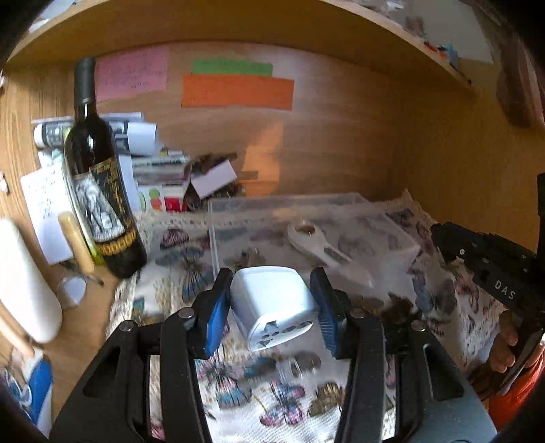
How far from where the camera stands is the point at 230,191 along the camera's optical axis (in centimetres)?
36.3

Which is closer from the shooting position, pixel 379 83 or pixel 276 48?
pixel 276 48

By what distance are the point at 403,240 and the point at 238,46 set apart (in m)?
0.476

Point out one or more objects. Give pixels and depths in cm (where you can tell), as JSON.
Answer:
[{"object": "white bottle opener", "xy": [315, 242], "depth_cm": 29.0}, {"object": "clear plastic bin", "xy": [402, 245]}, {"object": "dark wine bottle", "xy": [98, 184], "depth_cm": 16.3}, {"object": "white cylinder", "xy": [24, 283]}, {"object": "white travel adapter", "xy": [272, 307], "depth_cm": 7.7}]

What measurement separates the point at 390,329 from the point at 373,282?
0.687 ft

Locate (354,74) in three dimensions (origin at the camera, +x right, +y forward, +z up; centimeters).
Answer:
(17.3, 34.0, 30.8)

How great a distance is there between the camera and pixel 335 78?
13.37 inches

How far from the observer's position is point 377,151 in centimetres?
45.8

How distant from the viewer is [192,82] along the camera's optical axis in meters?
0.283

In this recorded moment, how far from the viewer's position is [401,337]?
2.34 inches

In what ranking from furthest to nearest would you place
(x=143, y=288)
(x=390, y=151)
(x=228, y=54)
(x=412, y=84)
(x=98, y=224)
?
(x=390, y=151)
(x=412, y=84)
(x=228, y=54)
(x=143, y=288)
(x=98, y=224)

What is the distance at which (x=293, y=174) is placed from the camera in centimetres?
43.6

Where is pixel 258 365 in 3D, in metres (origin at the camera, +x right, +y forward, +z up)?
(-0.014, 0.163, -0.137)

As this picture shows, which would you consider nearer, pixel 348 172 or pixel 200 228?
pixel 200 228

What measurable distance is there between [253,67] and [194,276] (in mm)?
349

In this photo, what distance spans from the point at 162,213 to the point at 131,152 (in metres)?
0.102

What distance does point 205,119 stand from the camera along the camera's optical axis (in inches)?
12.94

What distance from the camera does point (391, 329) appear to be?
0.064m
